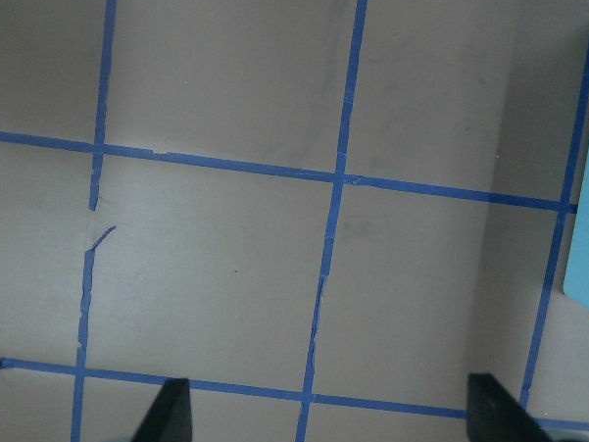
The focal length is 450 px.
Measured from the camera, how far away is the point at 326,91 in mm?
455

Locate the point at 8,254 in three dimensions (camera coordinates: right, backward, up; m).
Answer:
(-0.298, -0.471, -0.035)

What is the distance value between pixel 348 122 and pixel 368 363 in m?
0.258

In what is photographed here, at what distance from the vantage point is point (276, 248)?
0.475 meters

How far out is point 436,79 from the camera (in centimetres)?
45.6

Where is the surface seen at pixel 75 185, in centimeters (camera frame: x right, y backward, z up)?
(-22.3, -46.3, 3.6)

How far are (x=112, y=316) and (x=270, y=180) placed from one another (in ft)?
0.727

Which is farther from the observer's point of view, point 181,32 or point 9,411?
point 9,411

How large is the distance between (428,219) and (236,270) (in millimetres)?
209

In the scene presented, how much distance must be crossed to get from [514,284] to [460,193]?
0.116m

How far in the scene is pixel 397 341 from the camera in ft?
1.610

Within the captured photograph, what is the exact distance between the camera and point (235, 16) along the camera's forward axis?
1.459 feet

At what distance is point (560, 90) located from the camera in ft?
1.506

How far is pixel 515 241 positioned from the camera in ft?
1.571

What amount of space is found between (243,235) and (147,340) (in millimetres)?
154

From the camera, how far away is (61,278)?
475 mm

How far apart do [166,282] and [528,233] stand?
0.387 metres

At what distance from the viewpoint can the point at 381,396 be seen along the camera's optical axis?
499 millimetres

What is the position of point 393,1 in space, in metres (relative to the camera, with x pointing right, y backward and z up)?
(0.098, -0.445, 0.217)

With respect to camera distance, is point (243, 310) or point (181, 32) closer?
point (181, 32)

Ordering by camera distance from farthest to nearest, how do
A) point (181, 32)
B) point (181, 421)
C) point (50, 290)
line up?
1. point (50, 290)
2. point (181, 32)
3. point (181, 421)

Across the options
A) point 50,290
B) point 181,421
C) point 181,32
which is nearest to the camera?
point 181,421
